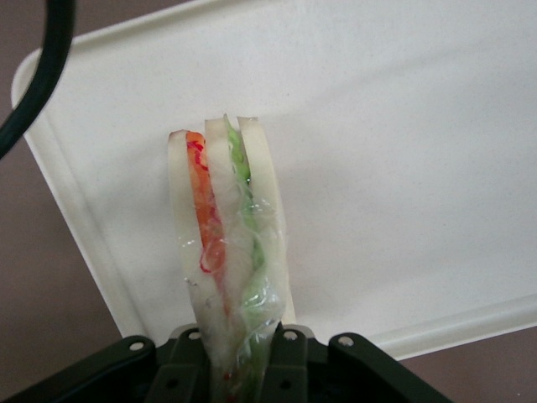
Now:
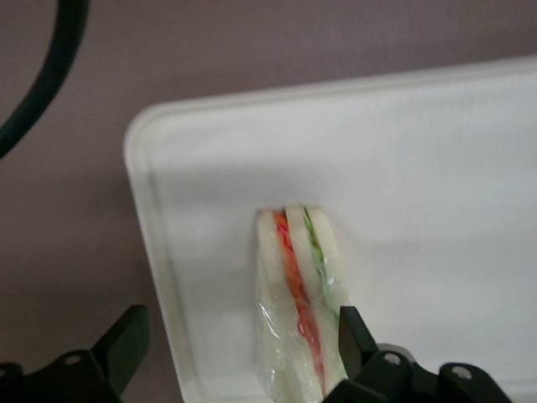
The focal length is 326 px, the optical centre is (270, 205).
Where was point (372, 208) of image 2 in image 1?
[313, 139]
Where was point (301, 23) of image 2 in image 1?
out of view
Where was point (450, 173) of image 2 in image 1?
[390, 84]
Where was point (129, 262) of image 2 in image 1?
[60, 248]
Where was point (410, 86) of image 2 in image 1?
out of view
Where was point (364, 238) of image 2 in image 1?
[312, 175]
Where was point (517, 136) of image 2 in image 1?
[455, 30]
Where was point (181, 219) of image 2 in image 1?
[106, 188]
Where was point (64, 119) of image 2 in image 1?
out of view
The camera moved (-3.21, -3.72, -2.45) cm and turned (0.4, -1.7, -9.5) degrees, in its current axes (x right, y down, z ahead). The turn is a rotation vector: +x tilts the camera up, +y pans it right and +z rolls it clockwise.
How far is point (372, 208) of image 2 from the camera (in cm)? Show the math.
Match in image 1: (313, 139)
Lens distortion: small
With the camera's turn undone = (313, 139) rotated by (-0.4, 1.7, 9.5) degrees = (333, 150)
Parallax in y = 150 - 208 = -58 px
Pixels from centre = 150 - 205 = -55 px
Depth = (focal length · move down - pixels from centre · move ahead) / parallax = (326 · (-3.72) - (-55) · (-2.45)) / (-58) = (-1212.72 - 134.75) / (-58) = -1347.47 / (-58) = 23.2 cm
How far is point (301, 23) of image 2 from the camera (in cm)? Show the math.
Match in image 1: out of view, so can't triangulate
Depth ≈ 20.1 cm
